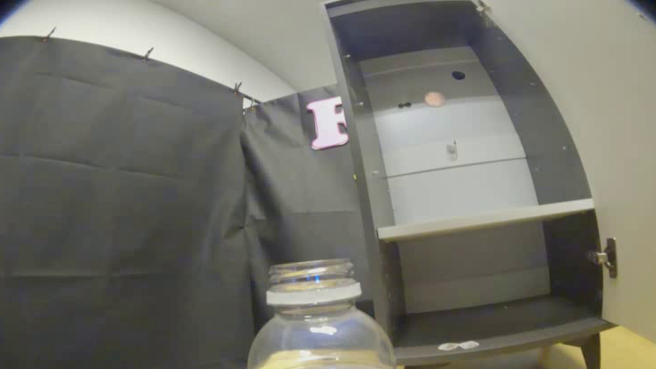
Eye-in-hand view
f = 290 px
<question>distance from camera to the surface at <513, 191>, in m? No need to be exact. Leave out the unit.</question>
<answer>0.59</answer>
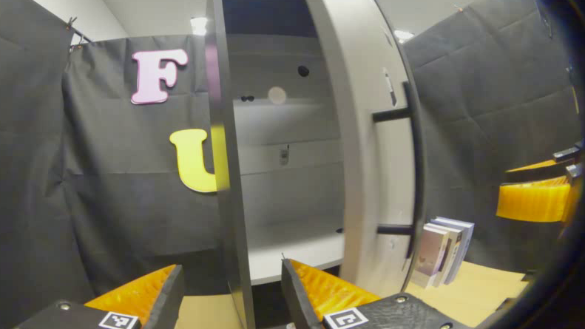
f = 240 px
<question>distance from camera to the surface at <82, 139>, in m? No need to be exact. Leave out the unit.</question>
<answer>0.66</answer>
